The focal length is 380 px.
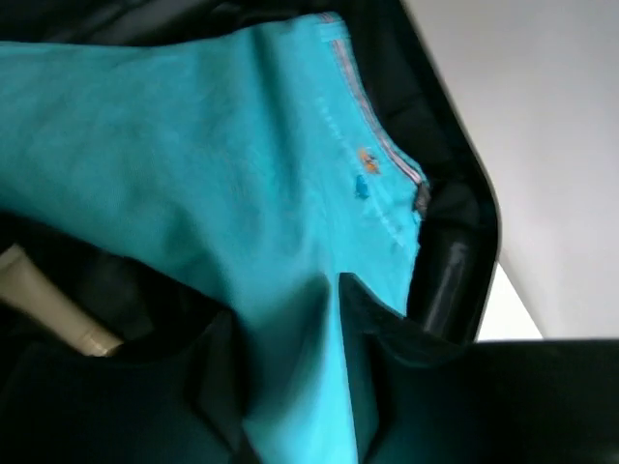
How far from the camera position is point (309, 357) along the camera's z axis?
0.13 meters

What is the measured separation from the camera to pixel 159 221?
124 mm

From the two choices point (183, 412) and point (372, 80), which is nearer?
point (183, 412)

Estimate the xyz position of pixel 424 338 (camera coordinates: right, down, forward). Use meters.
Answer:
(0.024, 0.022, 0.082)

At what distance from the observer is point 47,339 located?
20.8 cm

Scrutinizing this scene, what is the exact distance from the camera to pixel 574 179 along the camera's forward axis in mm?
529

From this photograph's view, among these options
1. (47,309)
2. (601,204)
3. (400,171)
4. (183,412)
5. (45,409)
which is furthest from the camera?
(601,204)

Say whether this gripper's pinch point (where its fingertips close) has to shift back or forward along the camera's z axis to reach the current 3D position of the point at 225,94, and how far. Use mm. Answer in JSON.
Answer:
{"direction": "forward", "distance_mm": 34}

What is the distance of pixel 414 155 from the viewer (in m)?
0.42

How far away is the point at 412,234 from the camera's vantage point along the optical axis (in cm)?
31.4

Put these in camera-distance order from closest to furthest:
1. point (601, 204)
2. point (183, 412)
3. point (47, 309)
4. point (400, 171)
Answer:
point (183, 412)
point (47, 309)
point (400, 171)
point (601, 204)

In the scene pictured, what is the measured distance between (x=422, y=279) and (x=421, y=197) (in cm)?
9.7

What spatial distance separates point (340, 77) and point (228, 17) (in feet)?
0.31

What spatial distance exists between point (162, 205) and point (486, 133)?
52.5 centimetres

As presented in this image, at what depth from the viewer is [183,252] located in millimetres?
124

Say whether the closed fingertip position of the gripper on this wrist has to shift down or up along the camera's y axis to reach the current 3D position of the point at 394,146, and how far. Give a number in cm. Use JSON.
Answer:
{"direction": "up", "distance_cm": 9.5}

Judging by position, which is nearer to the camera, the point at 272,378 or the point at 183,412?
the point at 183,412

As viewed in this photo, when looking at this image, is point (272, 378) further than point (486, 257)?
No

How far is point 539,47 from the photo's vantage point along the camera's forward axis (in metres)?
0.43

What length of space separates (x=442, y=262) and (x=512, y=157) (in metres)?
0.26

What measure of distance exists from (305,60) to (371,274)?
15.1 centimetres

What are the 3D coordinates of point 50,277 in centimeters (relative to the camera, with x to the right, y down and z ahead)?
(-14.8, 2.3, 21.2)

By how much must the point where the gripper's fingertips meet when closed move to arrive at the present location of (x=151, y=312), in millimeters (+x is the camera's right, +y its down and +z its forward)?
(-96, 32, 90)

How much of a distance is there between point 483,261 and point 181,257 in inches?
13.80

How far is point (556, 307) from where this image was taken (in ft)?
2.42

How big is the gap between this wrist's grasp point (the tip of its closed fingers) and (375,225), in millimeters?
143

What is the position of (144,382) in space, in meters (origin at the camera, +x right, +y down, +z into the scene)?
(-0.021, 0.018, 0.048)
